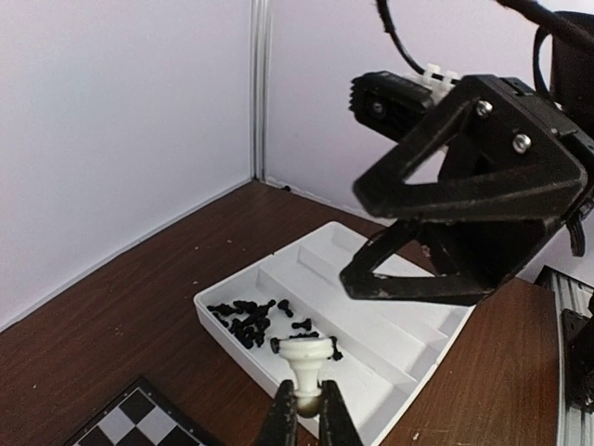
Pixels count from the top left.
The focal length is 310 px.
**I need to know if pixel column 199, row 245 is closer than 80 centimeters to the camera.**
yes

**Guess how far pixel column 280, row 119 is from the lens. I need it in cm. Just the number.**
69.9

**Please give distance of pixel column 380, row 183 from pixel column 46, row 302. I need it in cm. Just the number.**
52.4

